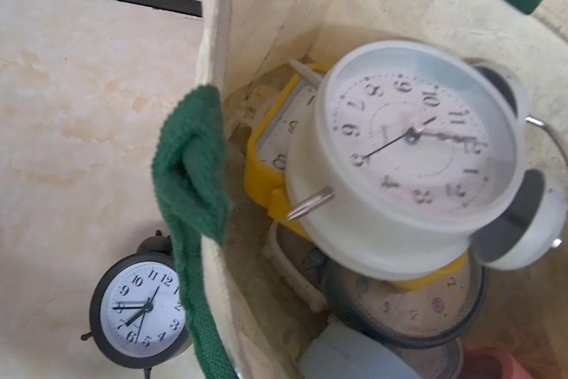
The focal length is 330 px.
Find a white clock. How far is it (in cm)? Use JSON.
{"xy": [409, 144], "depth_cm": 15.0}
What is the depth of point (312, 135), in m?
0.149
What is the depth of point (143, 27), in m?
0.388
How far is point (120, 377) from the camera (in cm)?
29.0
